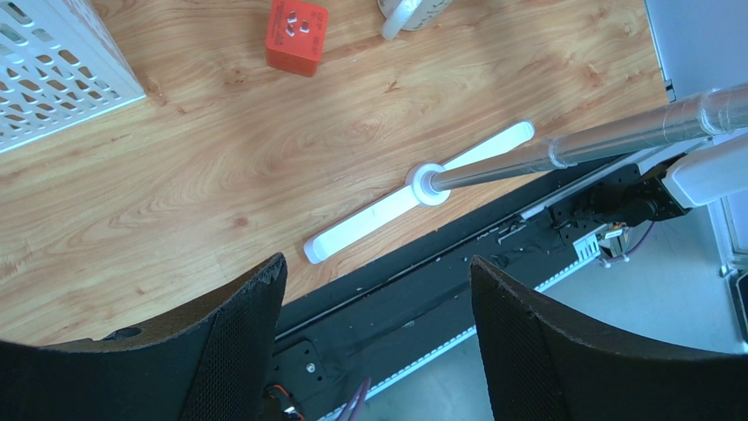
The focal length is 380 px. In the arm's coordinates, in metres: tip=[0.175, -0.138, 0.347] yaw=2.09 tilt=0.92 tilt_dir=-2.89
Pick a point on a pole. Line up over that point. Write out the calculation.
Pole: at (710, 114)
Where the gripper would land: (291, 228)
Offset right in the picture ≈ 0.162 m
Offset up in the picture ≈ 0.068 m
Picture right, in the arm's axes = (cos(yaw), sin(yaw)) = (cos(2.09), sin(2.09)) = (-0.496, 0.868)
Picture up, in the arm's axes = (-sin(yaw), cos(yaw)) = (-0.868, -0.496)
Move = offset right · picture right + offset up · picture up = 0.162 · (-0.496, 0.868) + 0.068 · (-0.868, -0.496) = (-0.139, 0.107) m
New position = tip + move = (0.175, -0.138) + (-0.139, 0.107) = (0.036, -0.031) m
Length of the move = √((-0.139)² + 0.107²) = 0.175 m
Lined up before the move (within 0.02 m)? 0.175 ≥ 0.02, so no
